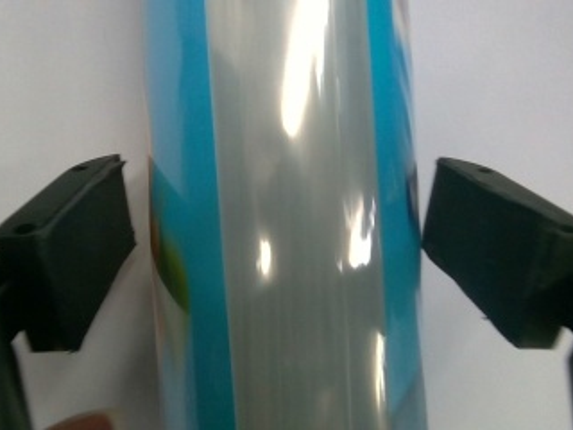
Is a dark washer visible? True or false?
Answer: false
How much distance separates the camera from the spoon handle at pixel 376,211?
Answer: I can't tell, because I don't see any spoon handle.
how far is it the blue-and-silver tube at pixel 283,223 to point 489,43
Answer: About 5.0 inches apart.
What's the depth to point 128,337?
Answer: Close to 4.1 inches.
